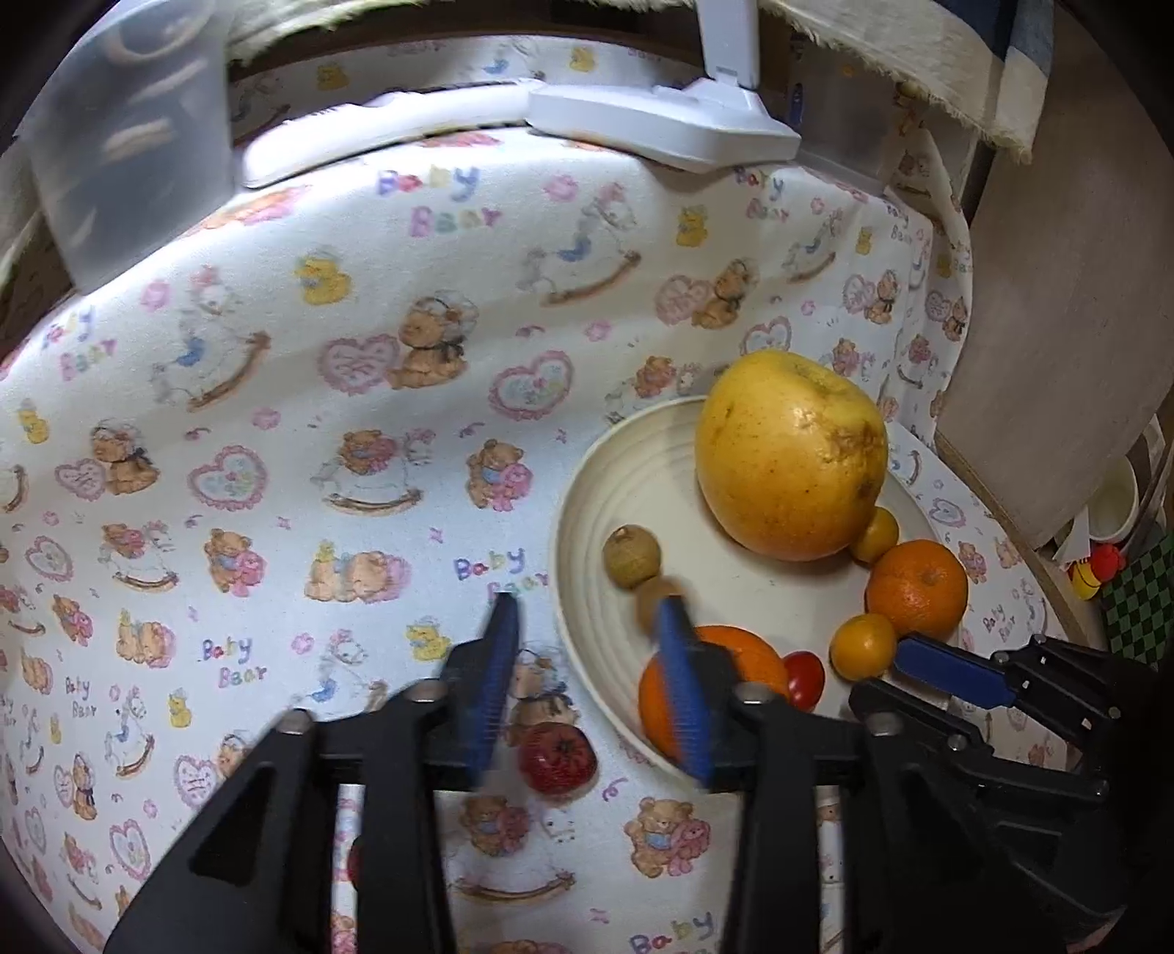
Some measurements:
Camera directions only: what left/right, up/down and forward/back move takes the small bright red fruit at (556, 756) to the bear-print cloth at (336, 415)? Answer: left: 8.1 centimeters / up: 10.9 centimeters / forward: 2.2 centimeters
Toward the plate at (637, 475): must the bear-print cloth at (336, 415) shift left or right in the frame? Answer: right
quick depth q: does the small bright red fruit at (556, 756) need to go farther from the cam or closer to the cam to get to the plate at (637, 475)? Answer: farther
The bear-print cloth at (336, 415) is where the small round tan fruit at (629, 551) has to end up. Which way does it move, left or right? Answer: left
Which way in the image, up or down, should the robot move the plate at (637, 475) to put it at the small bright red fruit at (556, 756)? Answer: down
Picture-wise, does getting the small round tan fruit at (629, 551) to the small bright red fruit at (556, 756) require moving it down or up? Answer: down
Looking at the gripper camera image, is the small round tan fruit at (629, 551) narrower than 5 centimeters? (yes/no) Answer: yes
